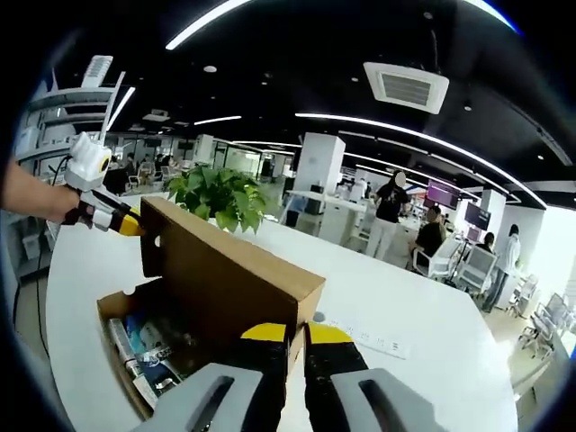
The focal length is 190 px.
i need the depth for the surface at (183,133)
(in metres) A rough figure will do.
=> about 5.19 metres
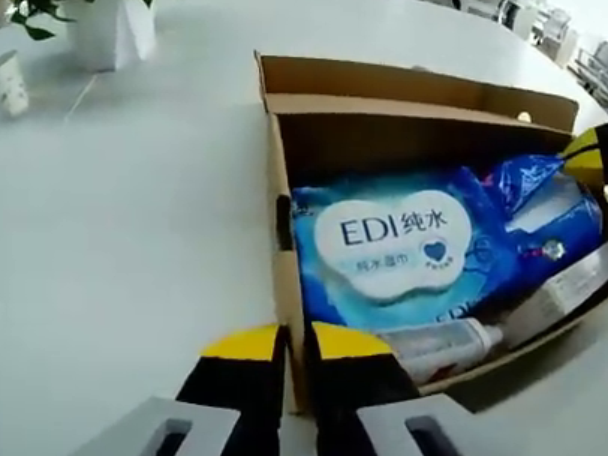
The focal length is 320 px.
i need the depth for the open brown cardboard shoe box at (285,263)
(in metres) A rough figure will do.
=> about 0.12 metres
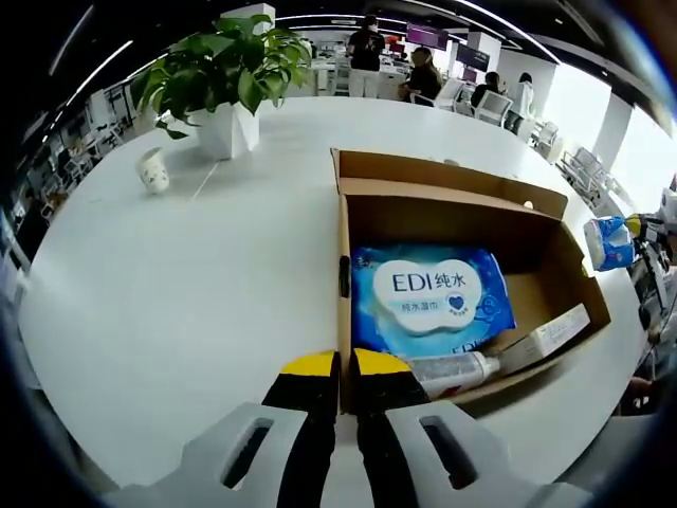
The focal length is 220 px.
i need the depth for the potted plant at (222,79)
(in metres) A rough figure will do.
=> about 0.24 metres
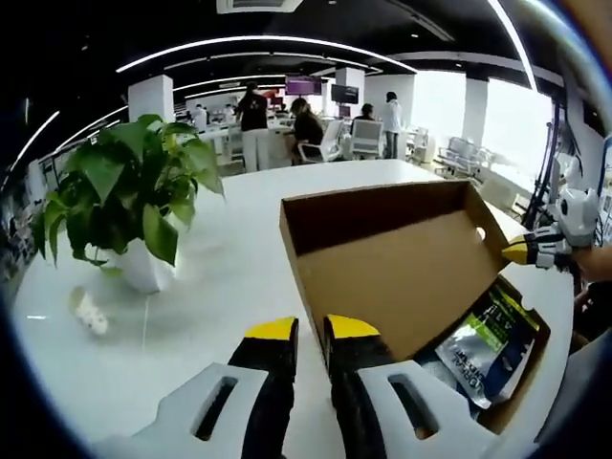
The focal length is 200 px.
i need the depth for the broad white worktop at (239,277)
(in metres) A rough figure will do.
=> about 0.33 metres
